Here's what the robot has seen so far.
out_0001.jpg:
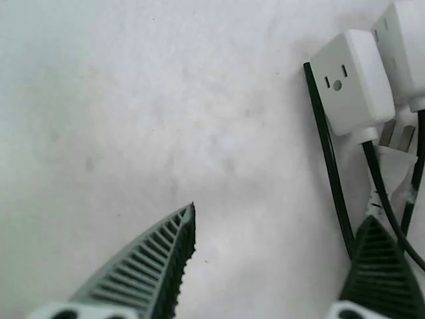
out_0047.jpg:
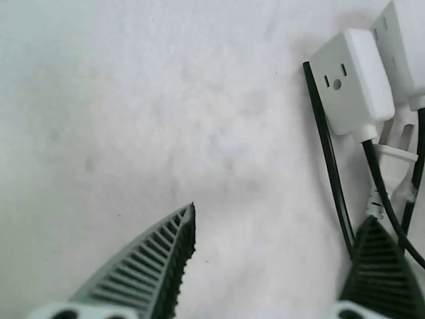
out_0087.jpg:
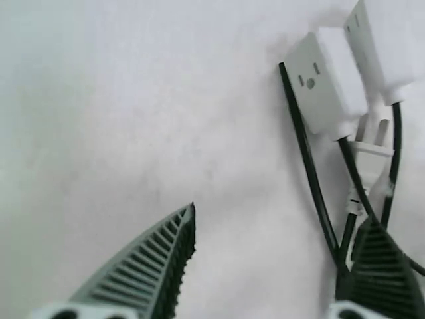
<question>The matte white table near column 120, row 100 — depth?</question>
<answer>6.5 in.</answer>
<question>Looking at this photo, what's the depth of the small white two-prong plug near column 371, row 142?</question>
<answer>Close to 6.0 in.</answer>
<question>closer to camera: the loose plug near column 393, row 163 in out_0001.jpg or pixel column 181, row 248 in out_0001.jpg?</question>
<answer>It looks like pixel column 181, row 248 in out_0001.jpg is nearer.</answer>
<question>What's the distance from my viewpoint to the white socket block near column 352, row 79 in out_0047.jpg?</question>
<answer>Its depth is about 5.4 in.</answer>
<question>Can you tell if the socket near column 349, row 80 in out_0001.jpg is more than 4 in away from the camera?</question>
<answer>Yes.</answer>
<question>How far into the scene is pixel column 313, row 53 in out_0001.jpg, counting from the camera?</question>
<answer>6.3 in or so.</answer>
